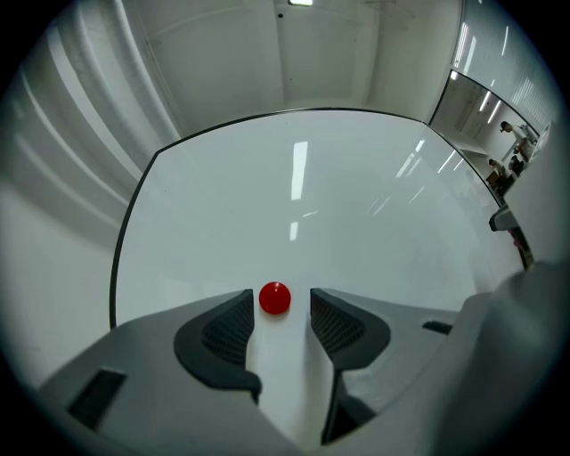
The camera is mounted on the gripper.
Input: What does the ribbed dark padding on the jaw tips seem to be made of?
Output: Rubber or plastic
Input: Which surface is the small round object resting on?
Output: A glossy white tabletop
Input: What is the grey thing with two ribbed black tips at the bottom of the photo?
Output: A gripper
Input: What distance is the surface at (270, 300) from the camera at in centimeters? Answer in a sentence.
Output: In camera coordinates, the surface at (270, 300) has a depth of 11.7 cm.
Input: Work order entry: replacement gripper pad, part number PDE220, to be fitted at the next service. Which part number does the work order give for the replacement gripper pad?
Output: The part number for the replacement gripper pad is PDE220.
Input: Which of the surface at (388, 282) or the surface at (207, 238) is the shorter distance from the camera? Answer in a sentence.
Output: Between the surface at (388, 282) and the surface at (207, 238), the lens is nearest to the surface at (388, 282).
Input: Work out how far the spot at (274, 299) is from the camera's viewpoint. (Unit: centimeters) Answer in a sentence.
Output: The z-distance from the camera to the spot at (274, 299) is 11.7 cm.
Input: which one closer to camera, the surface at (174, 305) or the surface at (344, 125)? Answer in a sentence.
Output: Of the two, the surface at (174, 305) and the surface at (344, 125), the one nearest the camera is the surface at (174, 305).
